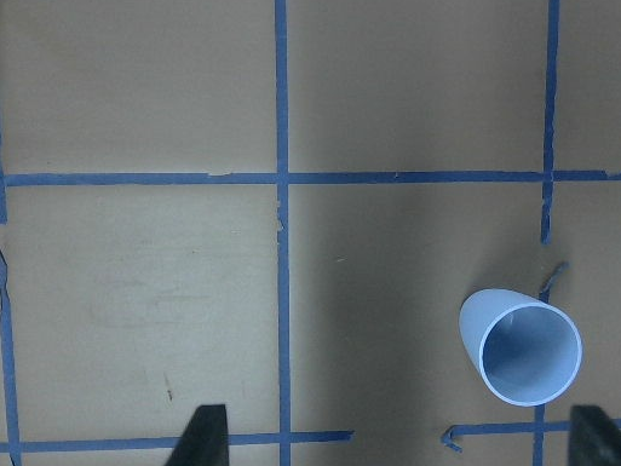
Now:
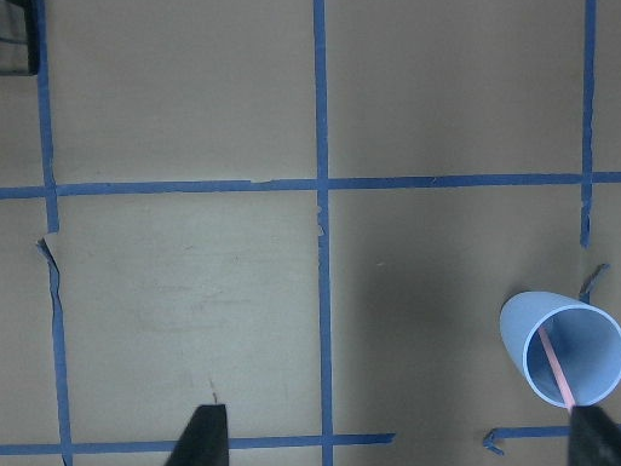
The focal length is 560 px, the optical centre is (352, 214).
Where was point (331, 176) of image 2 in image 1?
[291, 170]
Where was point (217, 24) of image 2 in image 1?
[175, 12]
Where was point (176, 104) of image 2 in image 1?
[131, 93]
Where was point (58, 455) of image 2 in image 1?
[6, 454]
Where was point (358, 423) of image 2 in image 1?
[317, 420]
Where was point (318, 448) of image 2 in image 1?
[276, 446]
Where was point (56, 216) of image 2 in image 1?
[4, 207]
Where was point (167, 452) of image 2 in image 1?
[122, 450]
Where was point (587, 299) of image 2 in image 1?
[546, 297]
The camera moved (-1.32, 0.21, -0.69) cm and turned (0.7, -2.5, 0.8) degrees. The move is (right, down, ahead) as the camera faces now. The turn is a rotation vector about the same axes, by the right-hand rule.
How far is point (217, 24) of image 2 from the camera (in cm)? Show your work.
Match in image 1: (175, 12)
Lens distortion: small
Without the rotation = (175, 12) rotated by (-0.7, 2.5, -0.8) degrees = (200, 24)
Disparity in x = 200 − 217 = -17 px
Pixels from centre = 200 − 352 = -152 px
Depth = (focal length × move right − pixels from centre × move ahead) ÷ disparity = (560 × (-1.32) − (-152) × (-0.69)) ÷ (-17) = (-739.2 − 104.88) ÷ (-17) = -844.08 ÷ (-17) = 49.7 cm
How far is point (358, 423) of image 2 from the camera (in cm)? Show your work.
Match in image 1: (317, 420)
Lens distortion: small
Without the rotation = (317, 420) rotated by (-0.7, 2.5, -0.8) degrees = (344, 428)
Disparity in x = 344 − 358 = -14 px
Pixels from centre = 344 − 352 = -8 px
Depth = (focal length × move right − pixels from centre × move ahead) ÷ disparity = (560 × (-1.32) − (-8) × (-0.69)) ÷ (-14) = (-739.2 − 5.52) ÷ (-14) = -744.72 ÷ (-14) = 53.2 cm
